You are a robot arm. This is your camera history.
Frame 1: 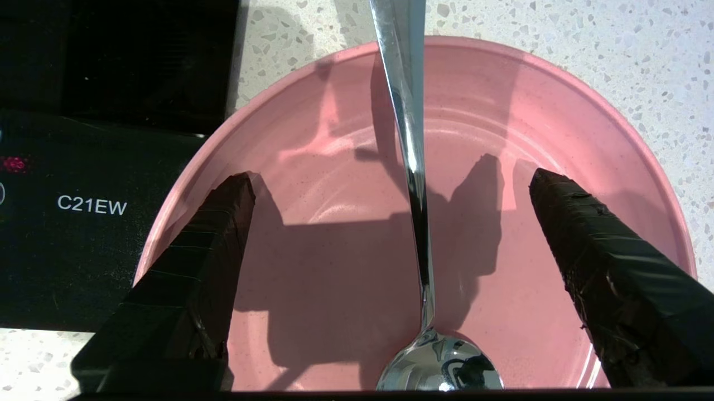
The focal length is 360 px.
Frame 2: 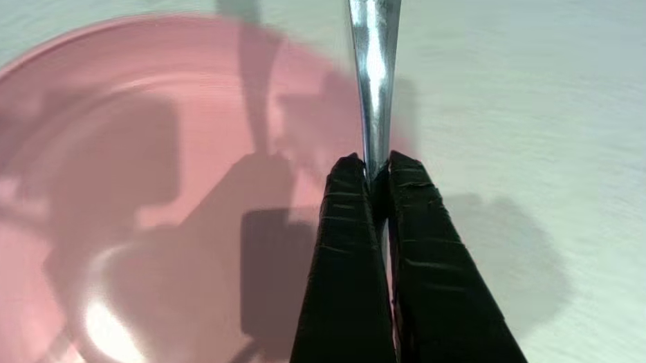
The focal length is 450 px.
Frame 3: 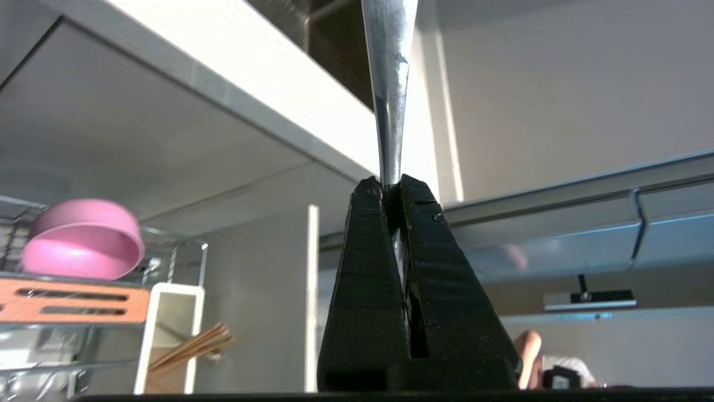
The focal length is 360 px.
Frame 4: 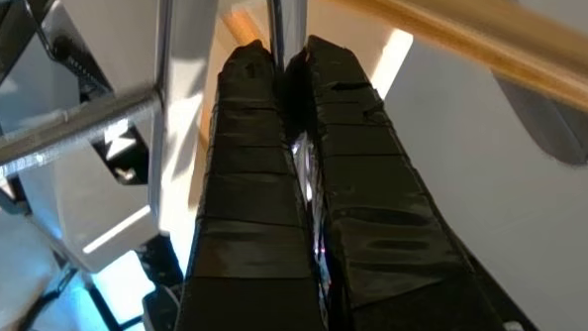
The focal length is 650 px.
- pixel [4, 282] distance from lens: 49.3 inches
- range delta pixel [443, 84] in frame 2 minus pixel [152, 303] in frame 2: 2.3 inches
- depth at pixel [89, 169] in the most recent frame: 29.1 inches
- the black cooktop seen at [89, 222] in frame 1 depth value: 4.9 inches
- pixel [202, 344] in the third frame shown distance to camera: 20.8 inches
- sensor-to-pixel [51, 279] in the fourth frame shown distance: 53.3 inches
